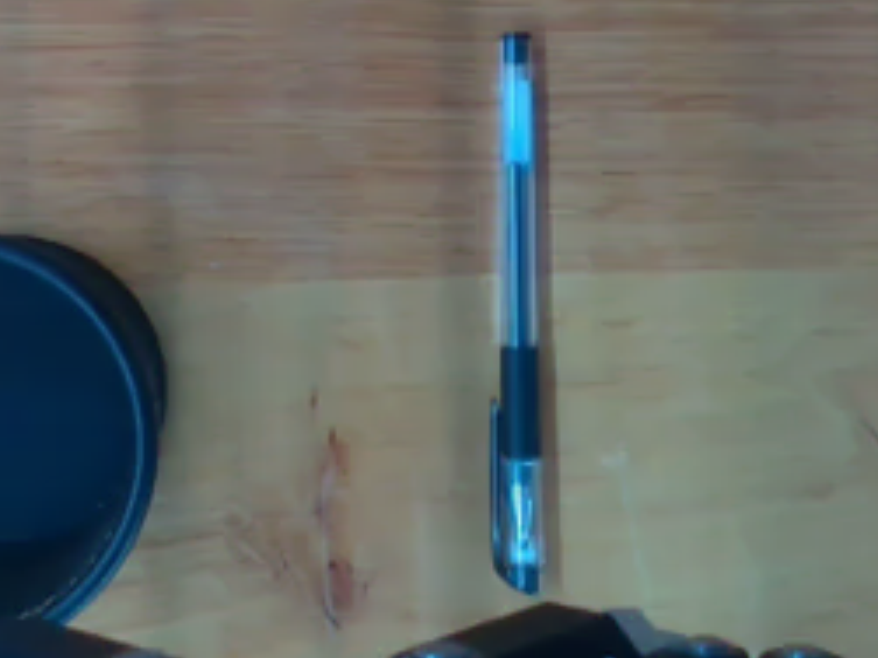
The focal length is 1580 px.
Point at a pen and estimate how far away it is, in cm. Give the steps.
Position in the image: (512, 421)
Edge pixels: (508, 36), (518, 589)
Size in the image = √((518 − 508)² + (589 − 36)²) = 553 px
Physical size ≈ 14.3 cm
Distance = focal length × physical size / size in the image = 1580 × 14.3 / 553 = 40.9 cm
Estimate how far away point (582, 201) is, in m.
0.411
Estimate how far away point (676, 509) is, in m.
0.411
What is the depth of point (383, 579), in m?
0.410
